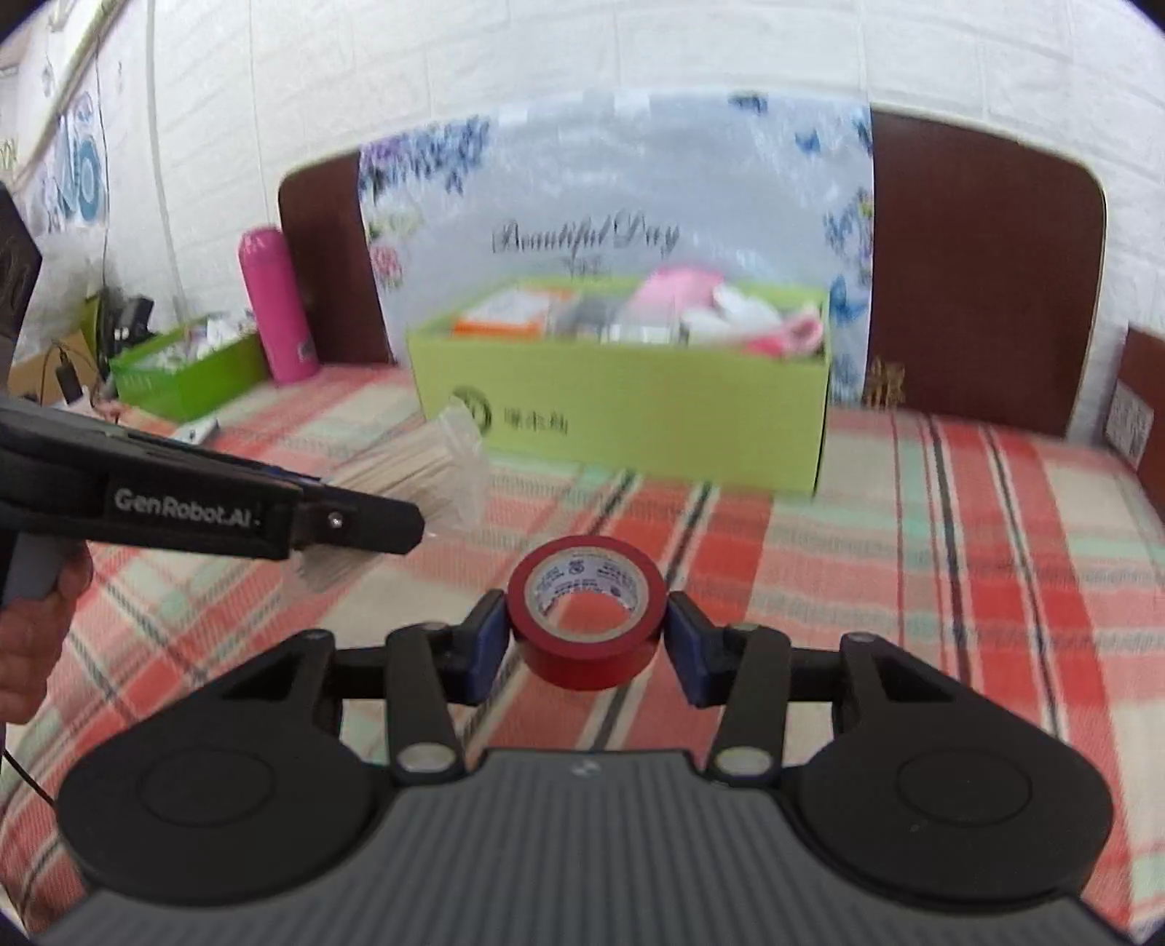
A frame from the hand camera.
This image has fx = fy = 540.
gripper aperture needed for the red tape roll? I'd say 1.4 in.
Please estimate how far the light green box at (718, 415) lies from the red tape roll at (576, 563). Roughly 7.2 in.
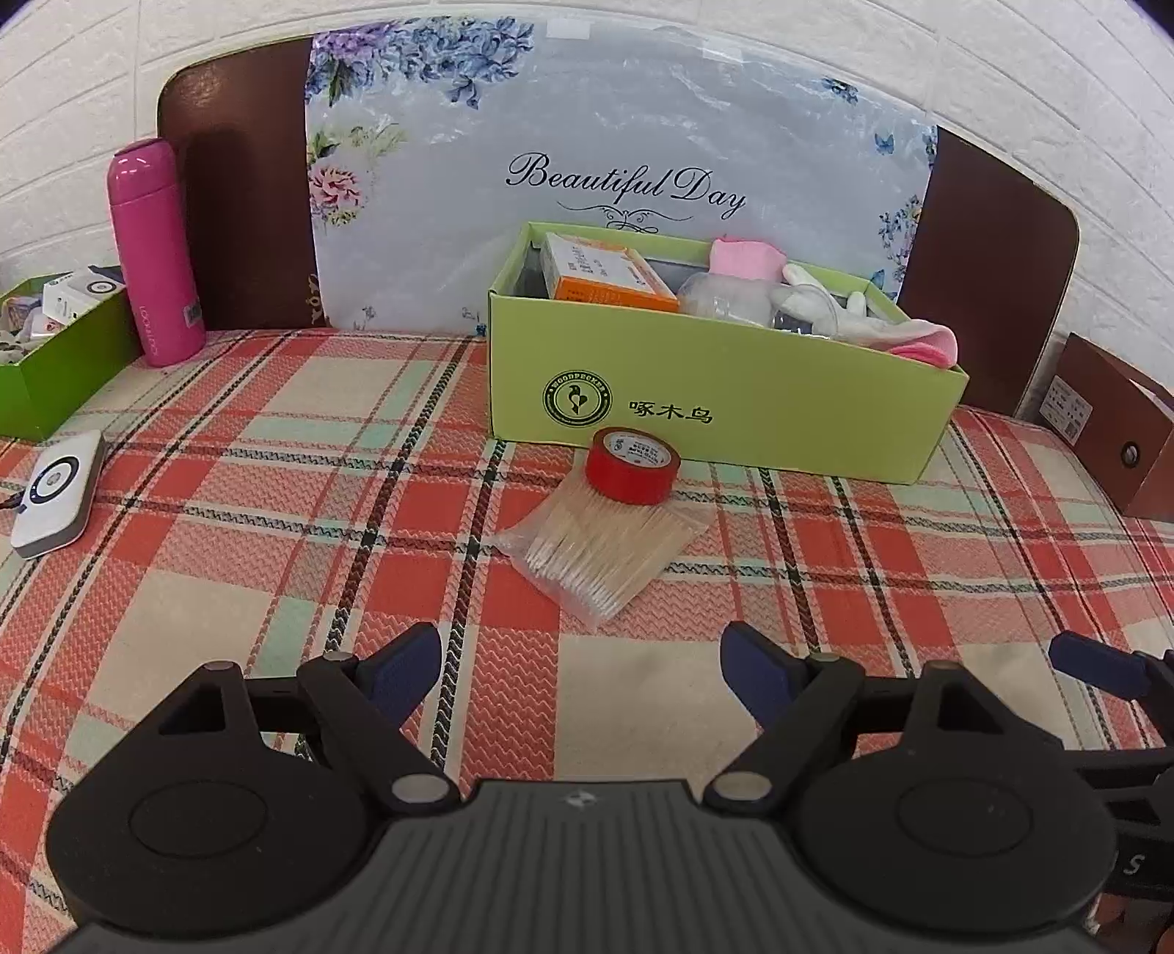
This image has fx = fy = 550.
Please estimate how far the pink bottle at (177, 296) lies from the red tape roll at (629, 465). Roughly 15.7 in.
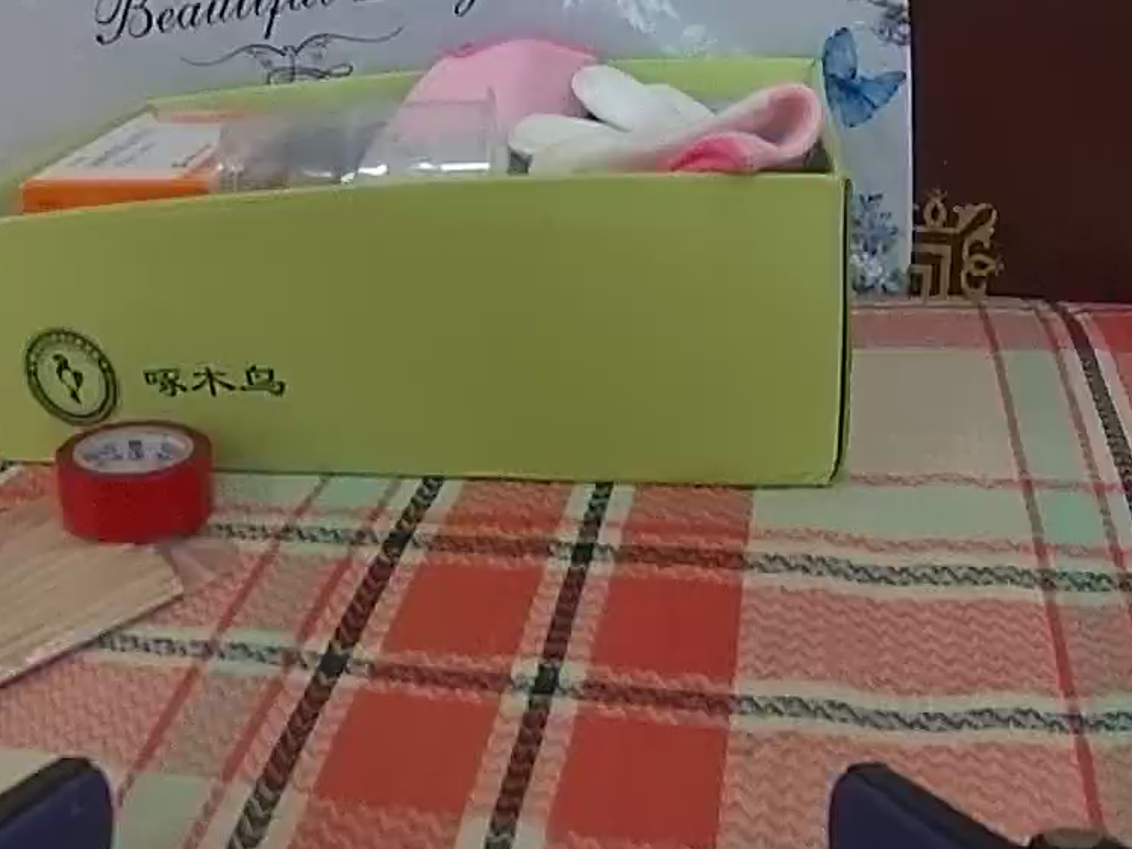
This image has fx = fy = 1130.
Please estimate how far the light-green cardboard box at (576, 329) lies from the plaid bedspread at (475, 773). Roughly 4.7 in.
